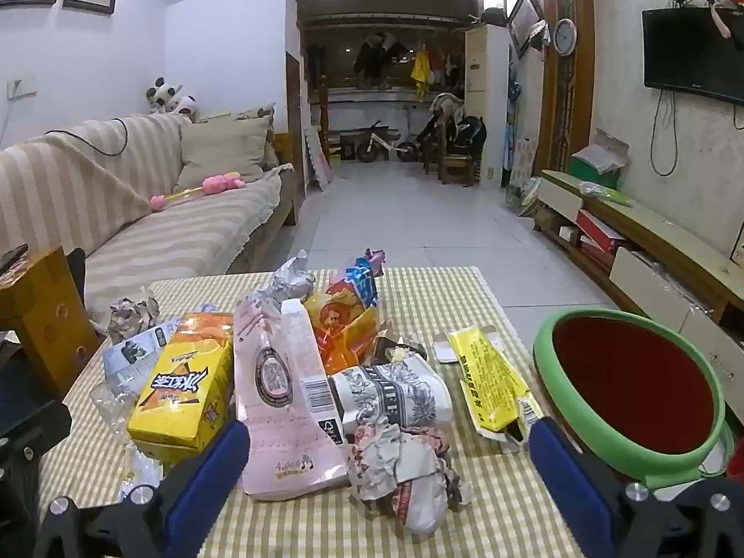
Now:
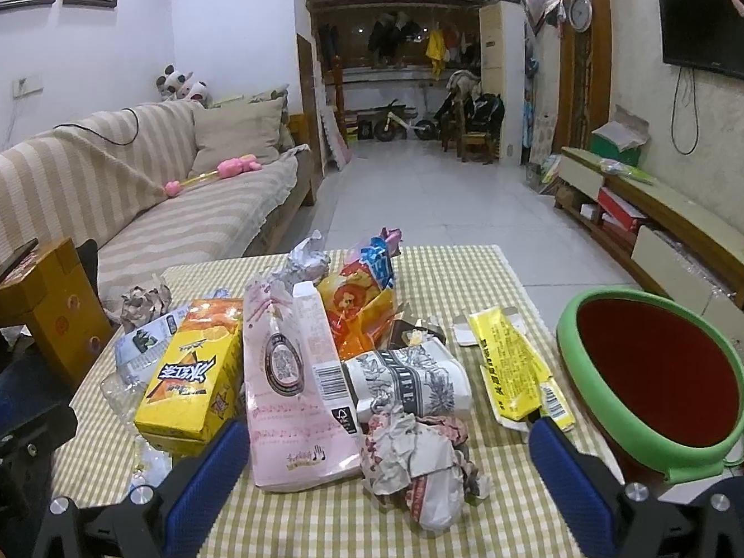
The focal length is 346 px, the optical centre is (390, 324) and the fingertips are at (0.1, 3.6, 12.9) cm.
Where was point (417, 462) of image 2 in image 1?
[402, 469]
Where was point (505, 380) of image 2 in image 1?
[483, 394]
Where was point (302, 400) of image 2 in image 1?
[291, 411]
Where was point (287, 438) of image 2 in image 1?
[276, 448]
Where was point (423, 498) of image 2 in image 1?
[408, 503]
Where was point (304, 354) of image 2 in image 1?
[292, 368]
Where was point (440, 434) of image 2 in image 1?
[423, 442]
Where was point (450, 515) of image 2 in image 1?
[435, 519]
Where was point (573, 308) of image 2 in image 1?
[550, 327]
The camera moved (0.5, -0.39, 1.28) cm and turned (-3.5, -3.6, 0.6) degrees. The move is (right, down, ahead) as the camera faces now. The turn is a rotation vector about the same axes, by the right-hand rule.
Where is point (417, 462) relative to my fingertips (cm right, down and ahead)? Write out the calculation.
In image 1: (402, 469)
Lens distortion: small
Without the rotation = (402, 469) rotated by (3.5, 3.6, -0.6) degrees = (425, 445)
Disparity in y = 445 − 462 = -17 px
Pixels from centre = 445 − 324 = 121 px
Depth = (focal length × move down − pixels from centre × move ahead) / disparity = (346 × (-0.39) − 121 × 1.28) / (-17) = (-134.94 − 154.88) / (-17) = -289.82 / (-17) = 17.0 cm
Right of the camera ≈ 1.4 cm
Down from the camera ≈ 7.3 cm
Offset = (right, down, depth) − fingertips = (1.4, 7.3, 17.0) − (0.1, 3.6, 12.9) = (1.3, 3.7, 4.1) cm
Between the fingers? no
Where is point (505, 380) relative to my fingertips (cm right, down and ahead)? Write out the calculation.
In image 1: (483, 394)
Lens distortion: small
Without the rotation = (483, 394) rotated by (3.5, 3.6, -0.6) degrees = (506, 372)
Disparity in y = 372 − 380 = -8 px, too small to triangulate
Depth by eye ≈ 25.1 cm
Right of the camera ≈ 8.8 cm
Down from the camera ≈ 4.3 cm
Offset = (right, down, depth) − fingertips = (8.8, 4.3, 25.1) − (0.1, 3.6, 12.9) = (8.7, 0.7, 12.2) cm
Between the fingers? no
